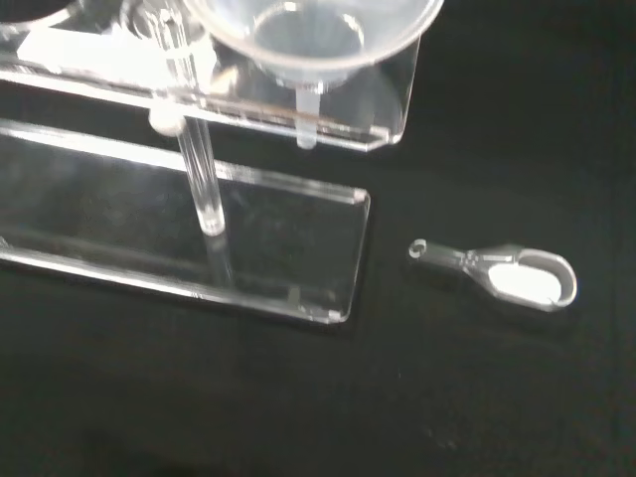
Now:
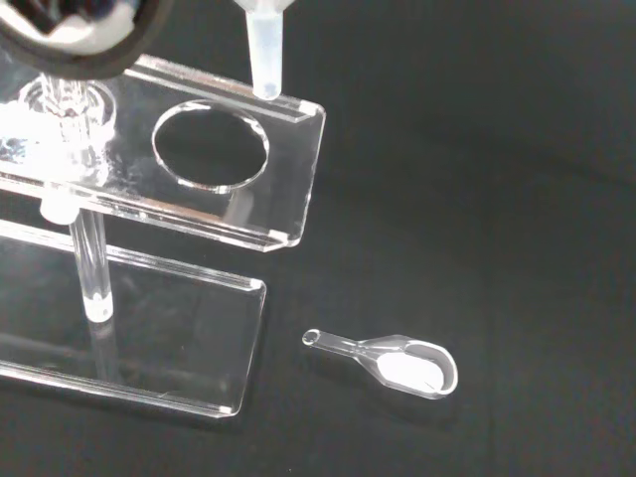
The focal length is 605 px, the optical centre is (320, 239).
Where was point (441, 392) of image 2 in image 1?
[559, 303]
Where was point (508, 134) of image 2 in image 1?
out of view
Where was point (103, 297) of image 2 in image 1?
[215, 209]
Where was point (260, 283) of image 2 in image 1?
[364, 195]
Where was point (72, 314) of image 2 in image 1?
[187, 229]
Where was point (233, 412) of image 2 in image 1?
[342, 319]
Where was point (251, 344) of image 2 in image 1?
[357, 255]
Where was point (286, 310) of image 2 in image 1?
[391, 221]
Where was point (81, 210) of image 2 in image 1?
[186, 118]
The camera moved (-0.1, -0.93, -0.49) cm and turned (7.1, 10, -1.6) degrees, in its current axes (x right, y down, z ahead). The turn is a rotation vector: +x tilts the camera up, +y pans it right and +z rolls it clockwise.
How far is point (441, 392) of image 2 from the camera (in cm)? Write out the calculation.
In image 1: (559, 303)
Lens distortion: small
Corrected for the turn = (559, 303) rotated by (-7.1, -10, 1.6) degrees = (444, 380)
Shift in y = 380 − 392 = -12 px
Pixels from centre = 380 − 239 = 141 px
Depth = (focal length × move down − pixels from centre × move ahead) ÷ shift = (605 × (-0.93) − 141 × (-0.49)) ÷ (-12) = (-562.65 − (-69.09)) ÷ (-12) = -493.56 ÷ (-12) = 41.1 cm
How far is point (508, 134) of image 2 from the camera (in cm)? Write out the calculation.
In image 1: out of view, so can't triangulate
Depth ≈ 56.9 cm
